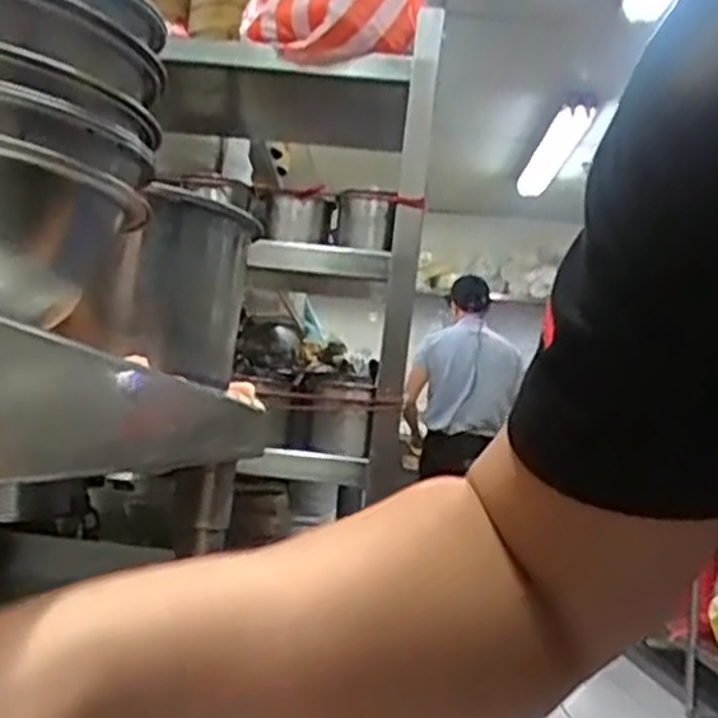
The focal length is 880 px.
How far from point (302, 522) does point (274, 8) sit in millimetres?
1263

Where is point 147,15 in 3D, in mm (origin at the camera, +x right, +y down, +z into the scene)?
(-93, -150, 384)

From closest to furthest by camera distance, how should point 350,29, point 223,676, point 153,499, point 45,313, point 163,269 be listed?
point 223,676
point 45,313
point 163,269
point 153,499
point 350,29

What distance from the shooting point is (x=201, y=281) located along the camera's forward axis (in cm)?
55.1

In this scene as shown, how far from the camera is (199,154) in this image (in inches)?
67.09

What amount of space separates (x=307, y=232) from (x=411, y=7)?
375 millimetres

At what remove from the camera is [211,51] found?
1264 millimetres

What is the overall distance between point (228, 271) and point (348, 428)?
2.332 ft

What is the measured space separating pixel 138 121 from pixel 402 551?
210 millimetres

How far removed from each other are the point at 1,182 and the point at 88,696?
8.12 inches

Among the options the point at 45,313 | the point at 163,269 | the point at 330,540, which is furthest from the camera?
the point at 163,269

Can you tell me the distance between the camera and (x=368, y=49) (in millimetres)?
1323

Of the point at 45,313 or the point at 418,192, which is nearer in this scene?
the point at 45,313

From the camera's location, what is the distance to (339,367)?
69.03 inches

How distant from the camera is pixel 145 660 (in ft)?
0.81

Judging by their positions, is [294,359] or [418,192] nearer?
[418,192]

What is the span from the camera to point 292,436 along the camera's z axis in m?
1.29

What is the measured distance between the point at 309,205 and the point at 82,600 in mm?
1158

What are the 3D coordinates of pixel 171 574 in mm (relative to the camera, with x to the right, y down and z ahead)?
(-60, 69, 281)

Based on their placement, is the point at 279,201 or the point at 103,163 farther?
the point at 279,201

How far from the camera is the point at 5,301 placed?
14.00 inches

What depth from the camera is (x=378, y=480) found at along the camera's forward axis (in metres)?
1.26

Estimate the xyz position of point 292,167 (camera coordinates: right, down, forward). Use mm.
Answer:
(-181, -517, 2381)
